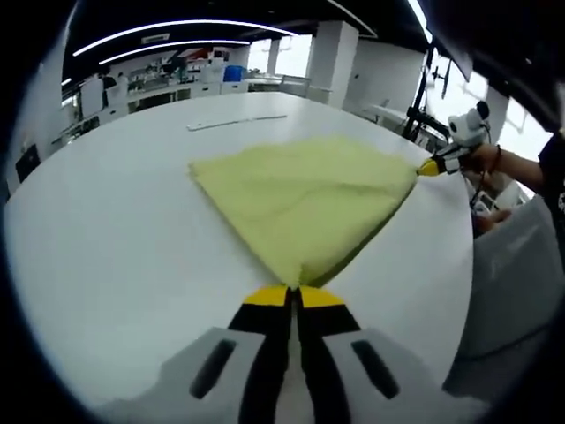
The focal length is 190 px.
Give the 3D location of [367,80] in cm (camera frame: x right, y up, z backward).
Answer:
(204.5, 340.2, -379.2)

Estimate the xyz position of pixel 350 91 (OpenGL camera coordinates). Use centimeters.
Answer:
(165.5, 327.8, -427.6)

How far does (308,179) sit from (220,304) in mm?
182

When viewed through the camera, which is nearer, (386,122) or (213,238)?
(213,238)

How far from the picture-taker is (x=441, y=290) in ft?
0.45

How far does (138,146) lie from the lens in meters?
0.30

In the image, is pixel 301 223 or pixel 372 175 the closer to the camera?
pixel 301 223

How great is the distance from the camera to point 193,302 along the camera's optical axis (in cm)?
11.1

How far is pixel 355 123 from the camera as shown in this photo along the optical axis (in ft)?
2.12

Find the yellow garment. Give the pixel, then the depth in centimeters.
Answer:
(305, 199), 20.8 centimeters

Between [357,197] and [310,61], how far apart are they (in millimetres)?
5751

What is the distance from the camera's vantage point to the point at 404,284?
0.473ft

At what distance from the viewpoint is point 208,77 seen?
177.7 centimetres

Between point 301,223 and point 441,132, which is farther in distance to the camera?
point 441,132

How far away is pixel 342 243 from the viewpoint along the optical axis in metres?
0.17

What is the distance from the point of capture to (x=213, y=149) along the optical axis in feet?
0.98

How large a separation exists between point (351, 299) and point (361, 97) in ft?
17.73

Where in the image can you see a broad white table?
(106, 230)

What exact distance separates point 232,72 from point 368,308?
9.326 feet
